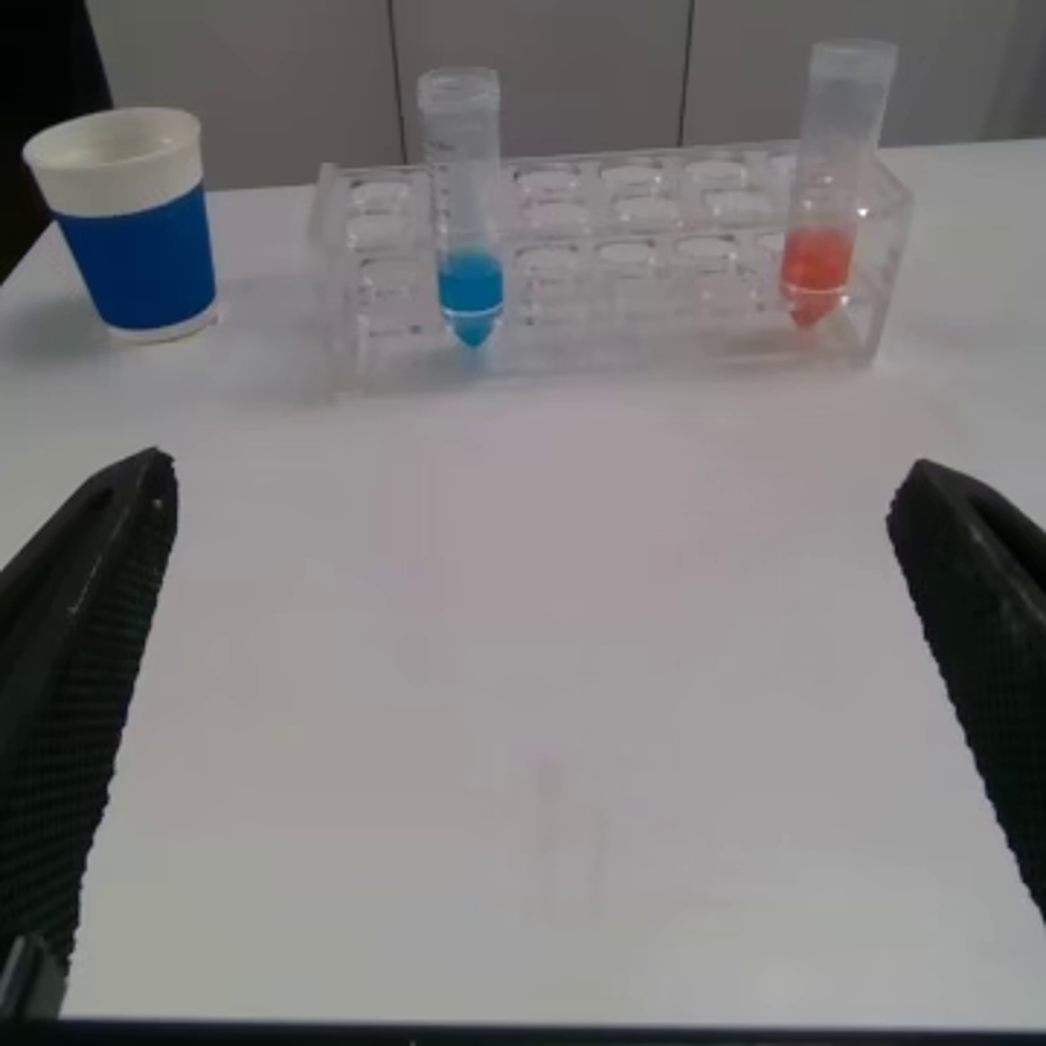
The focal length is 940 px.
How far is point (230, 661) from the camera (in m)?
0.305
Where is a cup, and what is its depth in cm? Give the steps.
Position in the image: (117, 233)
Opposite edges: (108, 110), (131, 342)
Apparent size = sqrt((131 - 108)**2 + (342 - 110)**2) = 233 px
Real size ~ 10.9 cm
Depth = focal length * real size / apparent size = 940 * 10.9 / 233 = 44.0 cm
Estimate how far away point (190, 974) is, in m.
0.229
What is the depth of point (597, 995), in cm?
21.9
